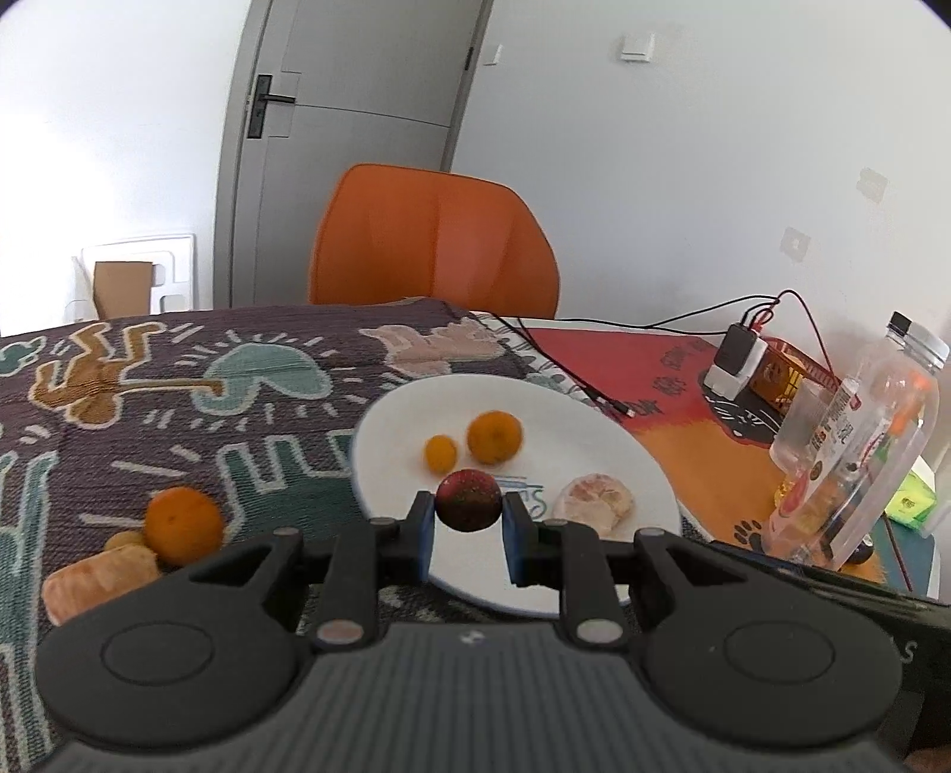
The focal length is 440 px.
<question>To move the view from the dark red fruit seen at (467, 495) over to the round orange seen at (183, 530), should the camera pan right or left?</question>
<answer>left</answer>
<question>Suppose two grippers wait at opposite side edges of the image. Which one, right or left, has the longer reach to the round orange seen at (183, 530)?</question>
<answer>right</answer>
